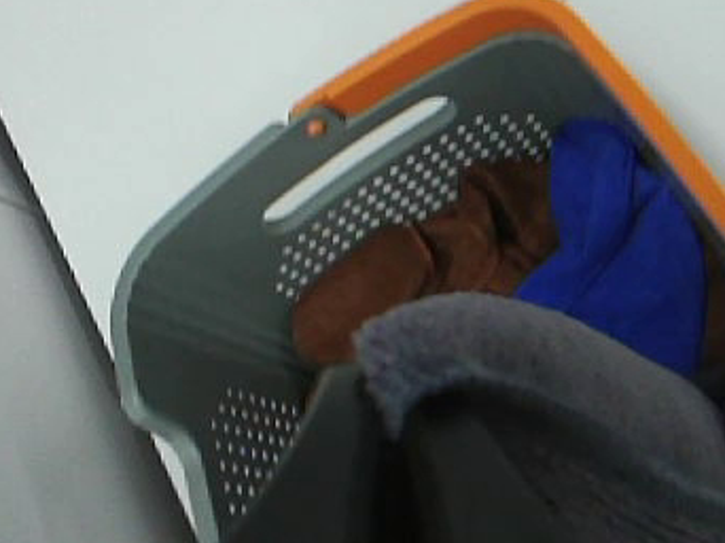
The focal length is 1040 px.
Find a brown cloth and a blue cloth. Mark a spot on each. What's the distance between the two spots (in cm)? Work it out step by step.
Brown cloth: at (478, 247), depth ≈ 56.2 cm
Blue cloth: at (624, 272), depth ≈ 51.2 cm
Offset across the image ≈ 6.7 cm
Depth offset = 56.2 − 51.2 = 5.0 cm
Straight-line distance = √(offset across the image² + depth offset²) = √(6.7² + 5.0²) = 8.4 cm
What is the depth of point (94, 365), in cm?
75.8
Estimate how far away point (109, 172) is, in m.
0.811
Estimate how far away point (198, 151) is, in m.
0.774
